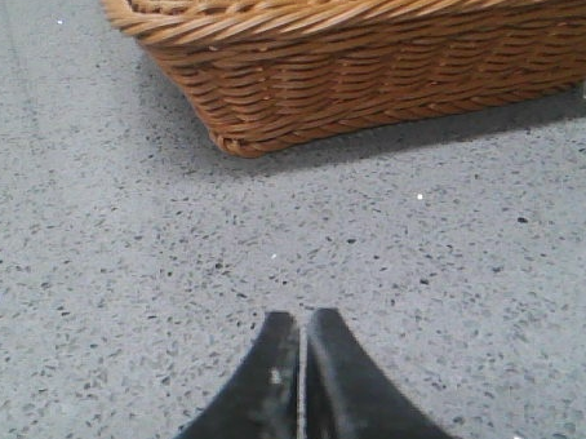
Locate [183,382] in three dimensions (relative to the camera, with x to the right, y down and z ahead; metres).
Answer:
(-0.029, 0.044, 0.172)

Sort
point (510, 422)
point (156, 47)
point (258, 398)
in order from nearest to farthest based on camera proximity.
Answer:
point (258, 398) → point (510, 422) → point (156, 47)

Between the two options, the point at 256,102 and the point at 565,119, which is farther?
the point at 565,119

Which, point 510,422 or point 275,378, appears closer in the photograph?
point 275,378

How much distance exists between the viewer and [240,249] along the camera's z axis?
21.5 centimetres

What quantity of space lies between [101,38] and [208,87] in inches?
7.53

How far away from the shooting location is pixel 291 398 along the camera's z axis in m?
0.088

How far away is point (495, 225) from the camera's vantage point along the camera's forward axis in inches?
8.57

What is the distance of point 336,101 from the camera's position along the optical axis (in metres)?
0.249

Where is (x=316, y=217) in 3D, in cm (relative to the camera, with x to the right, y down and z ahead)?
(0.9, -0.1, 22.7)

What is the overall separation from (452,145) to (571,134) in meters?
0.049

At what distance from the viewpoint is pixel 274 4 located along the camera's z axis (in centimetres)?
20.4

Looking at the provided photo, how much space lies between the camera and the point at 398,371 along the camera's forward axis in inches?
6.70

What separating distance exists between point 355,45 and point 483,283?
0.091 meters

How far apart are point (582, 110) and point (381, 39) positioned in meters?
0.113

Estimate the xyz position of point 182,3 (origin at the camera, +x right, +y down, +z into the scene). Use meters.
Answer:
(-0.035, -0.069, 0.201)

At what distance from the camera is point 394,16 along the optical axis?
0.208m

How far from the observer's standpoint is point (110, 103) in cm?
31.4

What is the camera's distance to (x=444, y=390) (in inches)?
6.48

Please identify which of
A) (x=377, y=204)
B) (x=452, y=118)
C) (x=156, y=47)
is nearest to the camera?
(x=156, y=47)

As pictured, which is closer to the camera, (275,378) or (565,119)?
(275,378)

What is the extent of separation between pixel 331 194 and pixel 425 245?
0.044 m

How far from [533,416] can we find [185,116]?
0.663ft
